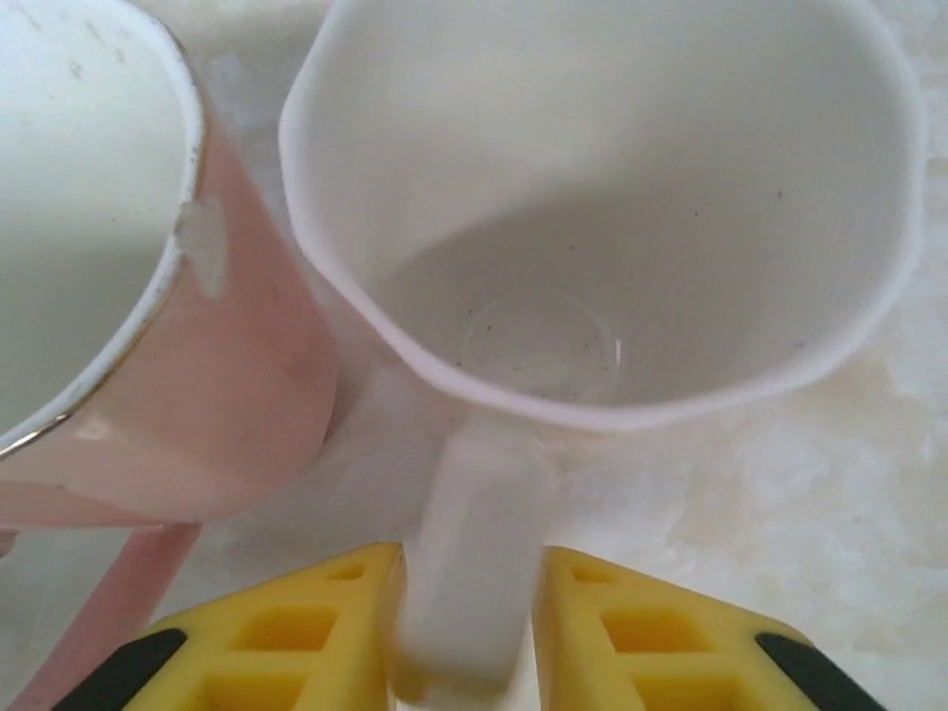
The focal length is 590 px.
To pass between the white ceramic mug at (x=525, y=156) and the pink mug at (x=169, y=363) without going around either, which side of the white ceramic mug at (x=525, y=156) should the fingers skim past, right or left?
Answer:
left
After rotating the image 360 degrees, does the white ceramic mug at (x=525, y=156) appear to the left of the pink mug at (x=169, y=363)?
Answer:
no
